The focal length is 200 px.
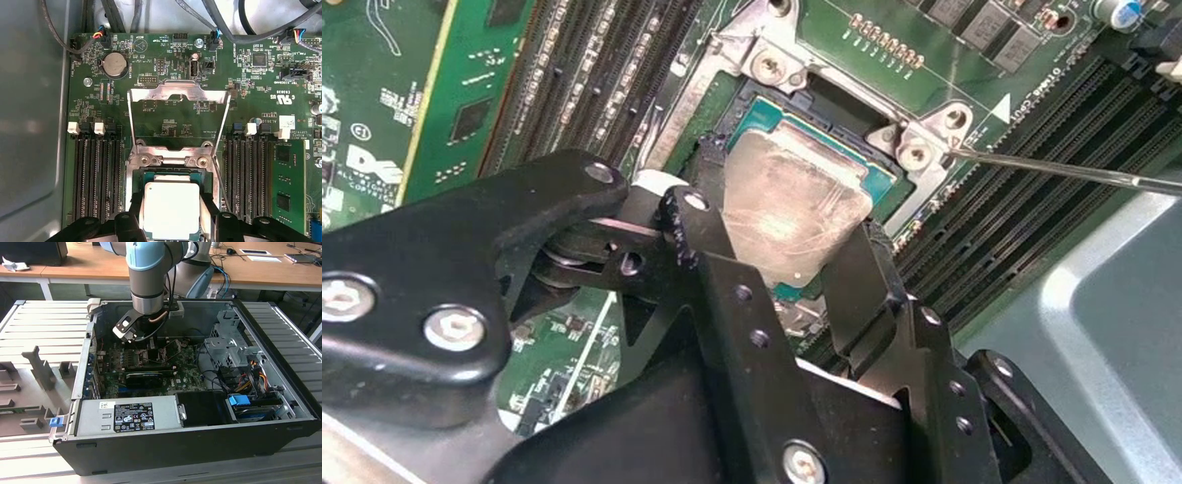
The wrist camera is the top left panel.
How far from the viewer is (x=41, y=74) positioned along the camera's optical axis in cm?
13.8

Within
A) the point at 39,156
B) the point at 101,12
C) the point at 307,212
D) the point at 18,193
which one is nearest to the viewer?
the point at 18,193

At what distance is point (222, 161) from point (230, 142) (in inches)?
0.65

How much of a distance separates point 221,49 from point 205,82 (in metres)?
0.033

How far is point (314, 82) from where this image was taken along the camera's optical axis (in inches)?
6.57

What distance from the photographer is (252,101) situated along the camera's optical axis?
16.7 centimetres

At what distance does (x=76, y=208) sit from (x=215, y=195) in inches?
4.51

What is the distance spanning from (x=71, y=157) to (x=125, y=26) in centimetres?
13.0

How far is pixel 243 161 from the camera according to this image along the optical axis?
16.1cm

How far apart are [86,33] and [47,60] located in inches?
1.89

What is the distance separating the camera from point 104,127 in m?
0.155

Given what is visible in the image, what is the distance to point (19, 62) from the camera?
117 millimetres

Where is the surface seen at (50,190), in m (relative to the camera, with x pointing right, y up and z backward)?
(-0.083, -0.051, -0.150)

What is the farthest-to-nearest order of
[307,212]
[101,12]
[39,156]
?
[101,12]
[307,212]
[39,156]

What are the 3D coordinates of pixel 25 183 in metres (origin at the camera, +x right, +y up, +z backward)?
(-0.084, -0.038, -0.124)

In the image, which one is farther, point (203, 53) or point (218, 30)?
point (203, 53)

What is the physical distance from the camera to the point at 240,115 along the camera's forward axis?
16.6 centimetres

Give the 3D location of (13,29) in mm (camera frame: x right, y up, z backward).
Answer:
(-83, 53, -112)

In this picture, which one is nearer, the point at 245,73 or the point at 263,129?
the point at 263,129

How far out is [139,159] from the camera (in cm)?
16.0

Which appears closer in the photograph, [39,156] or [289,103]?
[39,156]

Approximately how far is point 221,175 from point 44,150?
13.6 centimetres

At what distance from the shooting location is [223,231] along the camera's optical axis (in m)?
0.094
